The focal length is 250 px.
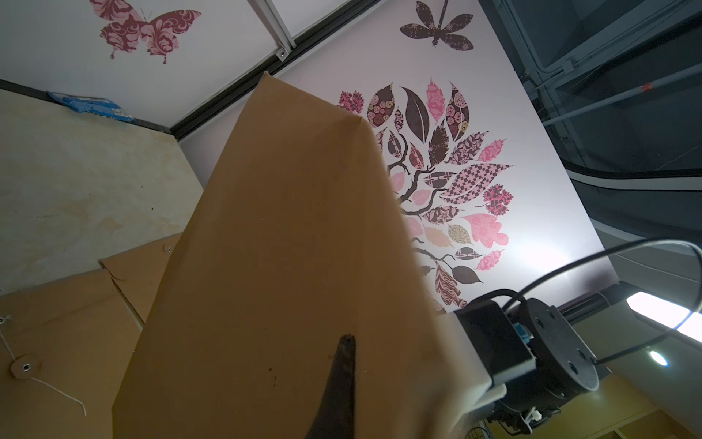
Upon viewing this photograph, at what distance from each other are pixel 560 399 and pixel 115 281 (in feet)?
1.836

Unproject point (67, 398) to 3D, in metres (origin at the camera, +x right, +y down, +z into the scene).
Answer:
(-0.334, 0.205, 0.286)

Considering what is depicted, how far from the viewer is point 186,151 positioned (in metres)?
0.773

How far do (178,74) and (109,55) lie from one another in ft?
0.448

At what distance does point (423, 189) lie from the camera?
73.4cm

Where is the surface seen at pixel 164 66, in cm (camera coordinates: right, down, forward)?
(-43.1, -30.8, 55.8)

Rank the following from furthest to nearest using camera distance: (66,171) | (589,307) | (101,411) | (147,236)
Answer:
(589,307)
(147,236)
(66,171)
(101,411)

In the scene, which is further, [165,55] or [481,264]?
[481,264]

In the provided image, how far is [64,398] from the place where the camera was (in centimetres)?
28.5

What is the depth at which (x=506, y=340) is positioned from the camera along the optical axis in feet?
0.349

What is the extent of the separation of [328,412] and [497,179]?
31.09 inches

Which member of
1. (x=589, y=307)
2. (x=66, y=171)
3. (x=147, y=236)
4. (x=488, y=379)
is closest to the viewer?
(x=488, y=379)

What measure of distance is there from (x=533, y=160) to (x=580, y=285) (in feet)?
1.215

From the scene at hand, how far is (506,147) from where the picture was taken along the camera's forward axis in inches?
27.67

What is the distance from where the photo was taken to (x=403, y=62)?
711mm

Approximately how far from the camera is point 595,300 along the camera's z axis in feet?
2.293

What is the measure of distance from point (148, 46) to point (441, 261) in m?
0.862

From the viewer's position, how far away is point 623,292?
67.8 cm

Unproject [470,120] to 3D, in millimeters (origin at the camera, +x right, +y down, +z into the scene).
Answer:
(335, -242, 706)

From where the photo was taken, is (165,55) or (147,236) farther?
(165,55)

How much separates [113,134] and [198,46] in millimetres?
260

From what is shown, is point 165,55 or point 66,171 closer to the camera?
point 66,171

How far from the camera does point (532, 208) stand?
0.711 meters
